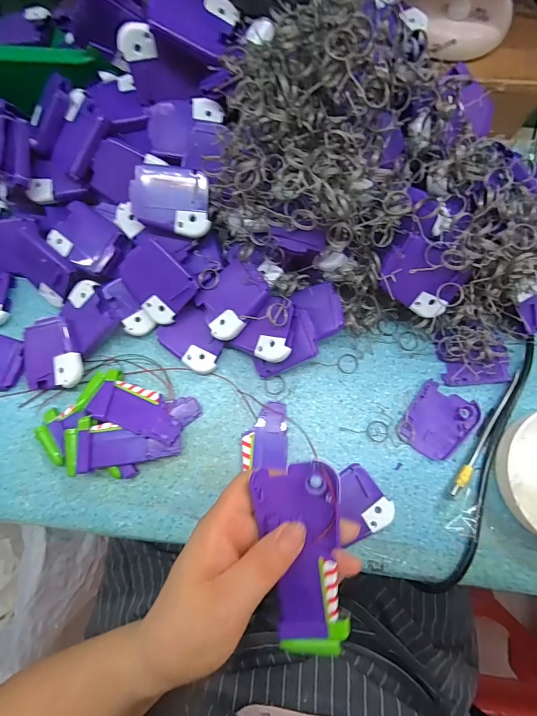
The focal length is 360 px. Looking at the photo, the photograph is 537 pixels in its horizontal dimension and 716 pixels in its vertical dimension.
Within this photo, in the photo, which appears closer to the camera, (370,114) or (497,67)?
(370,114)

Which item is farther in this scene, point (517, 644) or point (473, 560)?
point (517, 644)

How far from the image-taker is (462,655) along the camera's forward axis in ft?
1.237

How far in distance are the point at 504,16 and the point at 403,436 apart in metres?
0.377

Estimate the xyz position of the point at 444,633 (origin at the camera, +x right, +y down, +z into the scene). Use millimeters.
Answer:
(192, 299, 390)

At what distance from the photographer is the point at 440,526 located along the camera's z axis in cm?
29.0

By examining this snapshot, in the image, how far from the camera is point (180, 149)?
0.303m

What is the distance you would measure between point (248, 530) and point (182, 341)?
17.0 cm

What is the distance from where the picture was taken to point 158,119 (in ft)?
0.994

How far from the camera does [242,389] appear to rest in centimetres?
32.0

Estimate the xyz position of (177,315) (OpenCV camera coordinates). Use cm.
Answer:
(-8.0, -3.7, 31.4)

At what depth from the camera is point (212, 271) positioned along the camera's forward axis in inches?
12.29

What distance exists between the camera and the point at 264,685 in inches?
10.79

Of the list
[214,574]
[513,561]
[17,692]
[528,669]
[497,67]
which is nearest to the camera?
[214,574]

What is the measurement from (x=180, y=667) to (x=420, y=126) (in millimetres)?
374

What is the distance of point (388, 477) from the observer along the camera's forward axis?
0.302 m

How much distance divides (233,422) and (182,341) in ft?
0.280

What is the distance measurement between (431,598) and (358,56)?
1.655 ft

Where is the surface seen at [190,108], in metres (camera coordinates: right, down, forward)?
(-0.065, -0.210, 0.302)

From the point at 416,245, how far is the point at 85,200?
0.285m

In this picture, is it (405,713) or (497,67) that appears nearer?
(405,713)

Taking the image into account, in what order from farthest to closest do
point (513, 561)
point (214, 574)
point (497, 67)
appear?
point (497, 67) → point (513, 561) → point (214, 574)

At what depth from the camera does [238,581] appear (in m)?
0.196
